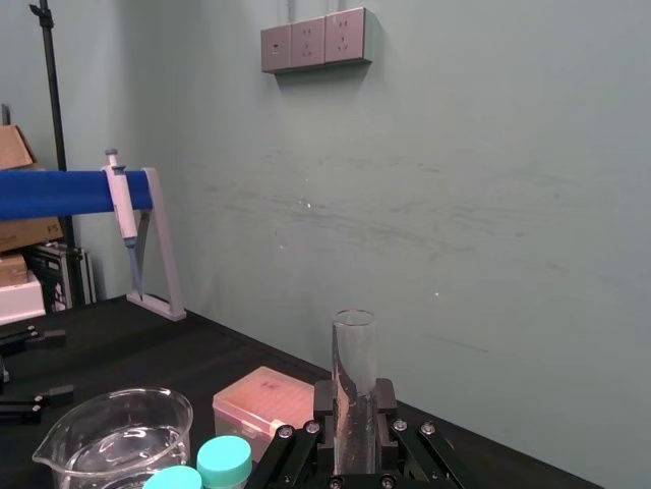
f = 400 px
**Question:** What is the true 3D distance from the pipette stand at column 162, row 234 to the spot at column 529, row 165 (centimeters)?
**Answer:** I'd say 64.5 centimeters.

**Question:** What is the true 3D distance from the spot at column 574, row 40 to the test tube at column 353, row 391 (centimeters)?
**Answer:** I'd say 65.6 centimeters.

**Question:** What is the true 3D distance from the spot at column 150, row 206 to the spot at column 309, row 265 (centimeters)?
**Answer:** I'd say 38.2 centimeters.

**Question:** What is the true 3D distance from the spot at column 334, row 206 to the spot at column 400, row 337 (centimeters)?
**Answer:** I'd say 31.5 centimeters.

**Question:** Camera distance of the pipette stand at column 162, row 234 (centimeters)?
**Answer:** Estimated at 73.4 centimeters.

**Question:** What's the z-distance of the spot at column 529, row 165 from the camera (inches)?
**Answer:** About 25.2 inches from the camera.

